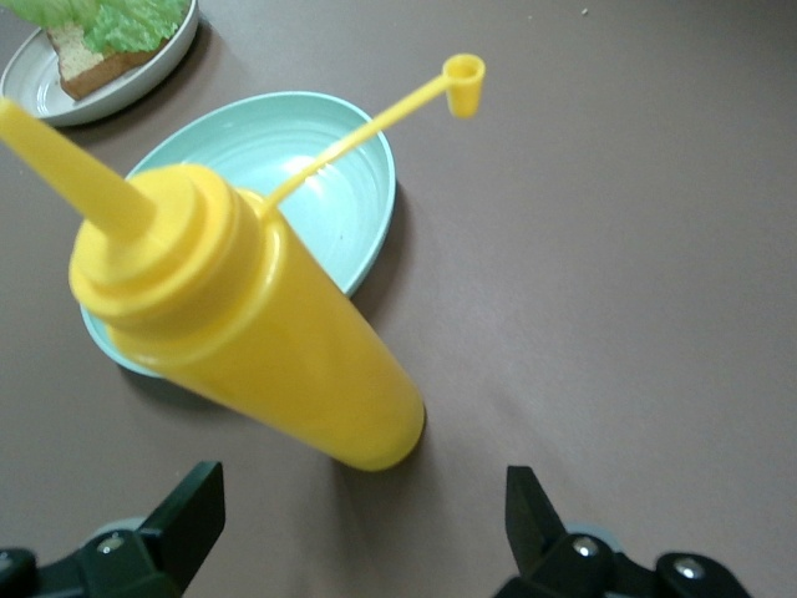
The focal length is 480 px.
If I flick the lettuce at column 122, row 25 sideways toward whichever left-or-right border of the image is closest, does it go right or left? left
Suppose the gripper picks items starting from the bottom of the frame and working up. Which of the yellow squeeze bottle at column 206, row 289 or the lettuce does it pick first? the yellow squeeze bottle
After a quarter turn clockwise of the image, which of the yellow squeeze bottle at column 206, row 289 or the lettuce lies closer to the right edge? the lettuce
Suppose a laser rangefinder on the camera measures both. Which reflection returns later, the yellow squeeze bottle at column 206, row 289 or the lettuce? the lettuce
